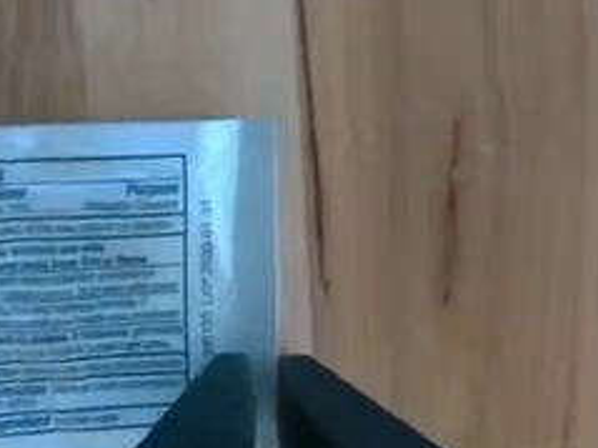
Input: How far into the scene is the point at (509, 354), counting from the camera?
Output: About 4.2 inches.
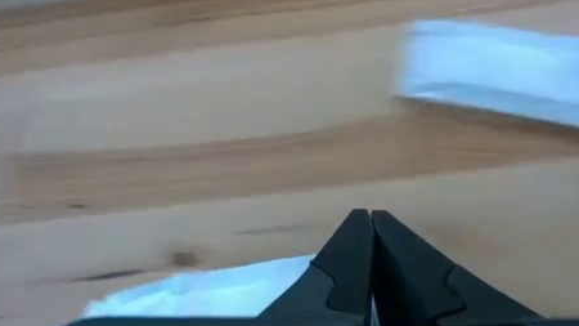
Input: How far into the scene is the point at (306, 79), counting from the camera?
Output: About 5.7 inches.
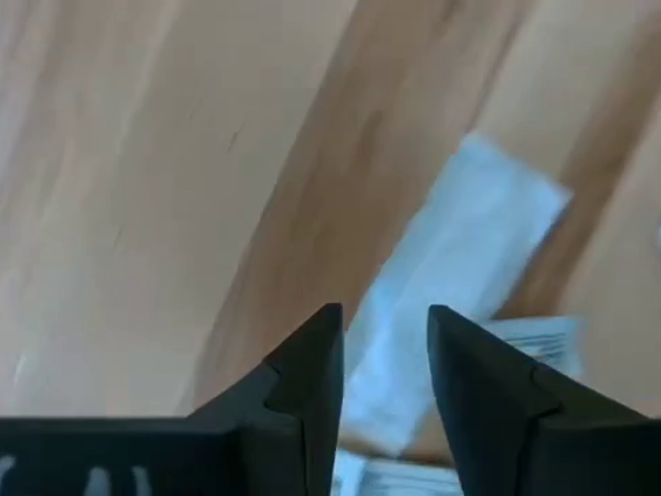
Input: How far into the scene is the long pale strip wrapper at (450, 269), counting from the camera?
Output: About 4.8 inches.
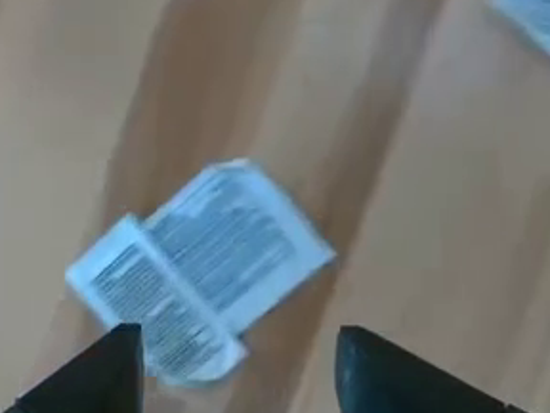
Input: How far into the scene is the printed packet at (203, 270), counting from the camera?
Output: About 8.3 inches.
